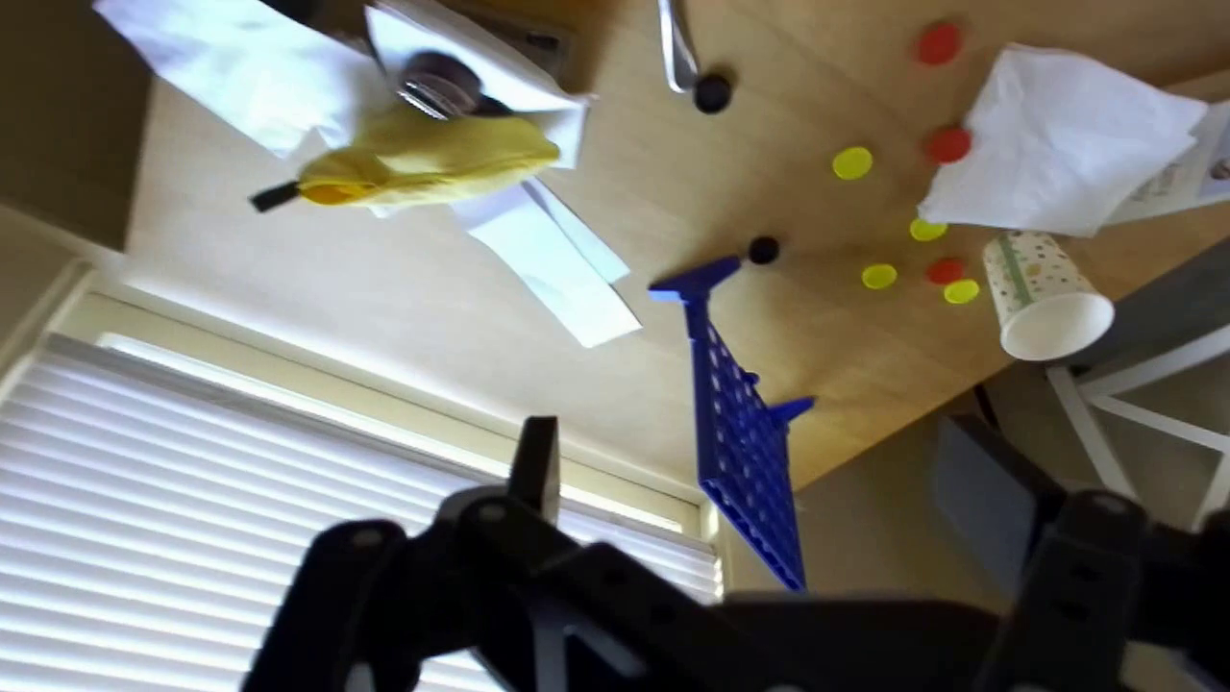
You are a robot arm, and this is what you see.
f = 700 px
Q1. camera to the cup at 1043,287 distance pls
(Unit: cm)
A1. about 61.2 cm

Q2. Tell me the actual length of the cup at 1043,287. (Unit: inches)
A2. about 4.6 in

